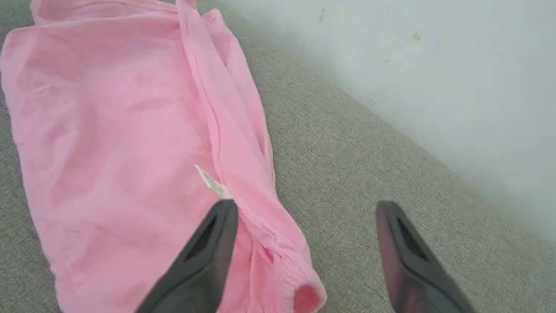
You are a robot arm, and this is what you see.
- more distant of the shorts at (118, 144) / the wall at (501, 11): The wall
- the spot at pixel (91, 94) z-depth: 253 mm
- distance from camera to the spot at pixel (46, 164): 215 mm
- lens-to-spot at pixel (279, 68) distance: 369 mm
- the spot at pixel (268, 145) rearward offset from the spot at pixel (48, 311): 88 mm
